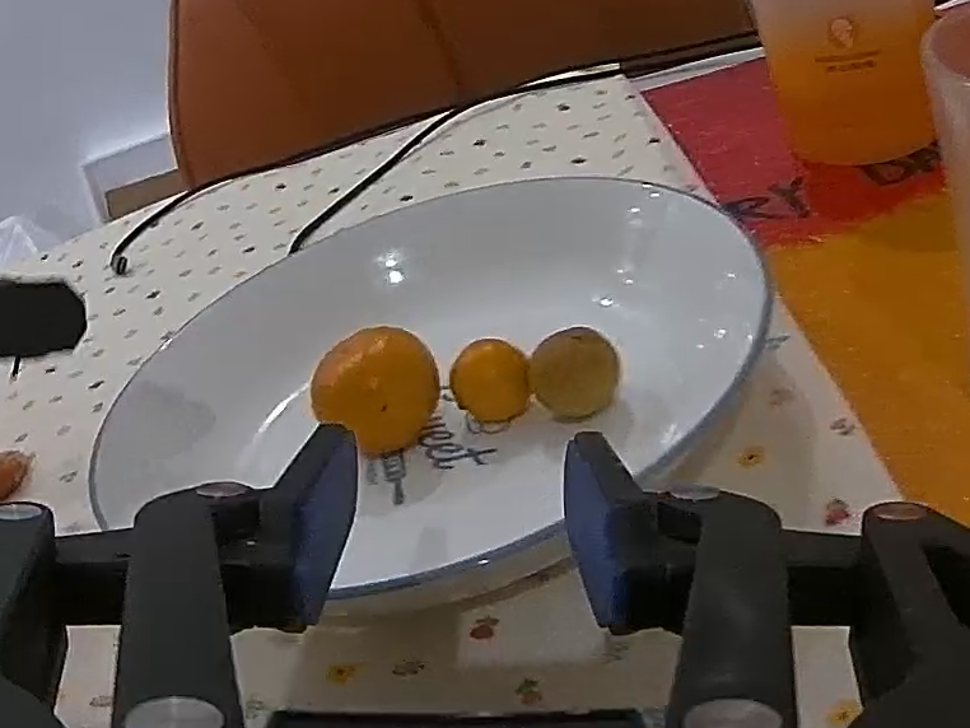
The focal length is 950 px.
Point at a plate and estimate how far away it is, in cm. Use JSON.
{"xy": [461, 516], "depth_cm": 25.1}
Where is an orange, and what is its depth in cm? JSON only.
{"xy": [376, 383], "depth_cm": 27.2}
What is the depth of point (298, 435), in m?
0.31
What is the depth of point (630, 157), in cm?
45.0
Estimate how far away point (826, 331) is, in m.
0.29
